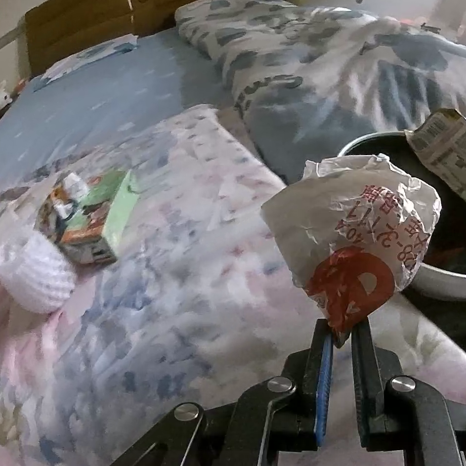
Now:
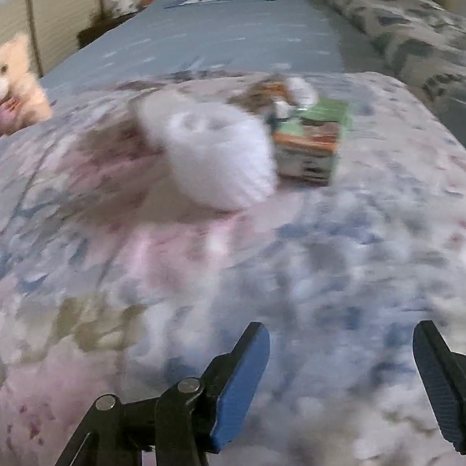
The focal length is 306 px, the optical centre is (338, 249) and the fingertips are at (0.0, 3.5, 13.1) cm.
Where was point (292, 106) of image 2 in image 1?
[69, 204]
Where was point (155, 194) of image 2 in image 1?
[13, 312]
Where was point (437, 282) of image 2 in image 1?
[199, 327]
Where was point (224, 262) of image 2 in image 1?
[55, 355]
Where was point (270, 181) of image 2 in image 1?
[67, 279]
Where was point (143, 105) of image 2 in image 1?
out of view
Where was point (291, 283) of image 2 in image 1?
[93, 361]
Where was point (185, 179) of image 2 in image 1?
[18, 298]
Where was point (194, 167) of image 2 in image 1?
[16, 289]
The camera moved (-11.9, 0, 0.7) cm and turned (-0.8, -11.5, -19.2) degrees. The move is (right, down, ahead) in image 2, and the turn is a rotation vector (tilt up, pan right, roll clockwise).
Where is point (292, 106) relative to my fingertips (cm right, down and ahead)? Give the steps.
Same point in image 1: (69, 204)
Lens distortion: too large to triangulate
Depth: about 20.1 cm
Right of the camera: about -3.3 cm
Down from the camera: about -10.2 cm
From the fingertips = (right, down, depth) - fingertips = (-3.3, -10.2, 20.1) - (0.0, 3.5, 13.1) = (-3.3, -13.7, 7.0) cm
Would closing now pinch that exact spot? no
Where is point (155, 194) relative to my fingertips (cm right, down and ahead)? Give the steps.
Same point in image 1: (13, 312)
Lens distortion: too large to triangulate
Depth: about 19.1 cm
Right of the camera: about -13.3 cm
Down from the camera: about -3.9 cm
From the fingertips = (right, down, depth) - fingertips = (-13.3, -3.9, 19.1) - (0.0, 3.5, 13.1) = (-13.3, -7.4, 6.0) cm
Would closing now pinch that exact spot? no
